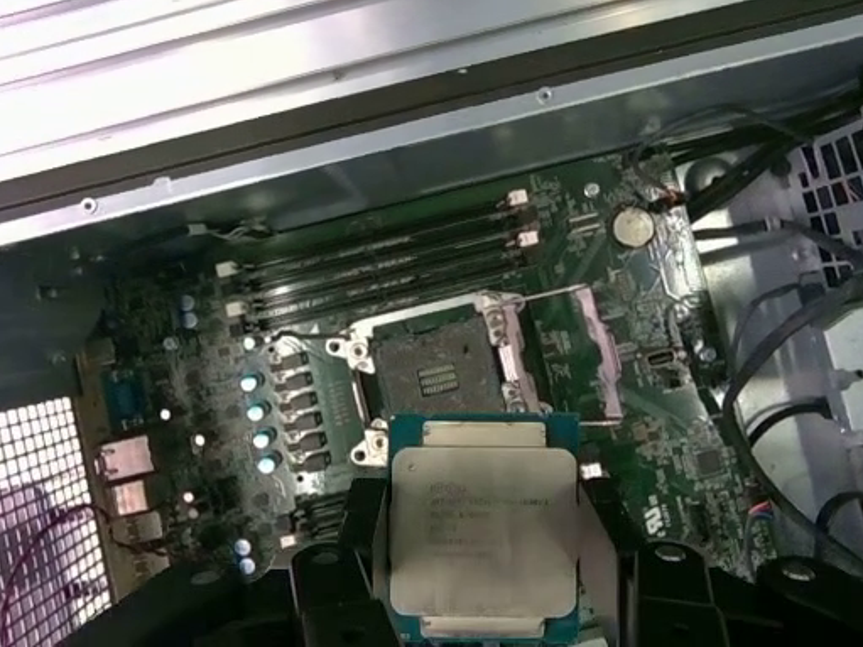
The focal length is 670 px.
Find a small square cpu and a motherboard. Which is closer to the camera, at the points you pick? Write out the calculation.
Small square cpu: pixel (482, 485), depth ≈ 15.4 cm
Motherboard: pixel (237, 333), depth ≈ 32.5 cm
Comparison: 15.4 < 32.5
Closer: small square cpu
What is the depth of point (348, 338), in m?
0.336
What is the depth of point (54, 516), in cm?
27.2
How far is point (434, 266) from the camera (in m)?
0.340
